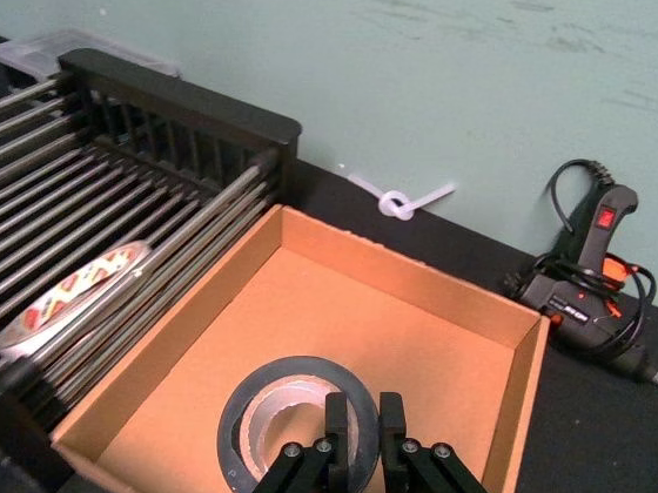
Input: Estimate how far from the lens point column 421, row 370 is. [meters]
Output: Depth: 0.294 meters.
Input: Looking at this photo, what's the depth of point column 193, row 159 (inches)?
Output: 15.7 inches, roughly.
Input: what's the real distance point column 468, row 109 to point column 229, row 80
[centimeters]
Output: Roughly 23.4 centimeters in a straight line.
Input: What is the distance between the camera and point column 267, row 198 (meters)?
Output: Point column 267, row 198 sits about 0.334 meters away.
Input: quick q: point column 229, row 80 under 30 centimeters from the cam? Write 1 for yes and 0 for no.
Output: 0
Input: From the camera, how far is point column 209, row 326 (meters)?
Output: Roughly 0.306 meters.
